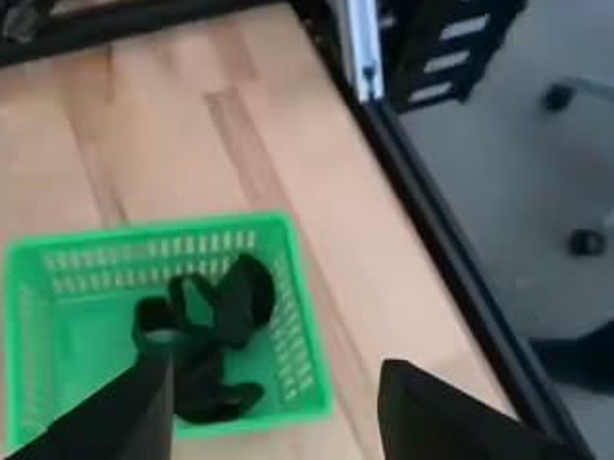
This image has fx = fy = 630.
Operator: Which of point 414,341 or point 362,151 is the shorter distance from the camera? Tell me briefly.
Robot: Looks like point 414,341.
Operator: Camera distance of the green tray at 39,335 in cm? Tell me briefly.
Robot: I'd say 35.4 cm.
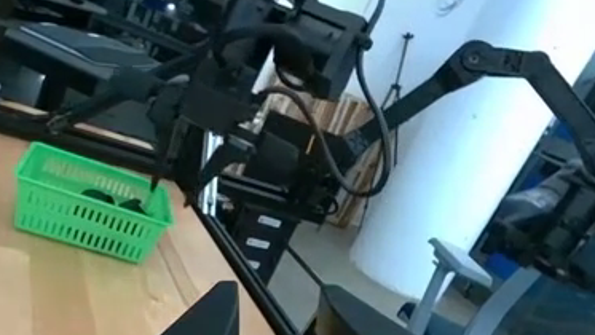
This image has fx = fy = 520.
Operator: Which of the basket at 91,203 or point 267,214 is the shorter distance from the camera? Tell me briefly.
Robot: Looks like the basket at 91,203.
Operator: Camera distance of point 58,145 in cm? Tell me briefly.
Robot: I'd say 72.0 cm.
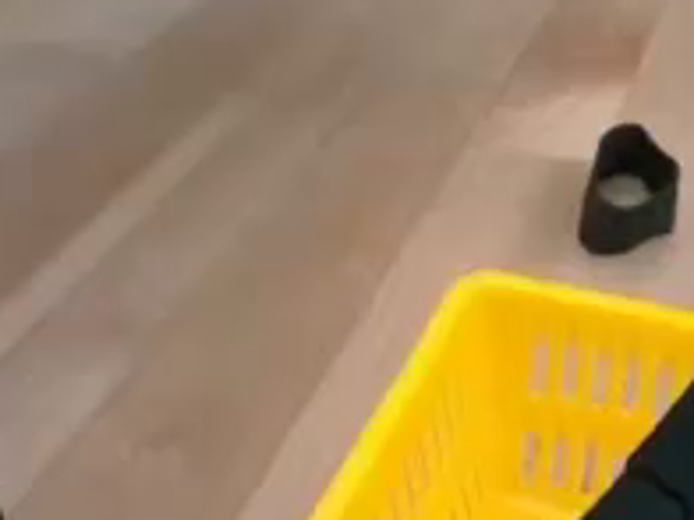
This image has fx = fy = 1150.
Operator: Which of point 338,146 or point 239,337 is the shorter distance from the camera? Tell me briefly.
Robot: Looks like point 239,337.
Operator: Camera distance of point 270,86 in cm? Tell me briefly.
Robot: I'd say 42.5 cm.
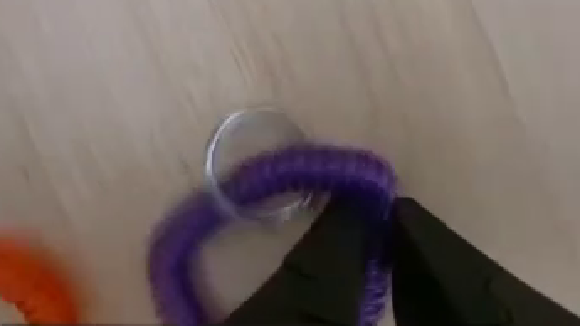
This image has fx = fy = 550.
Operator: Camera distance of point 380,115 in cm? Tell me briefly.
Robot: I'd say 11.3 cm.
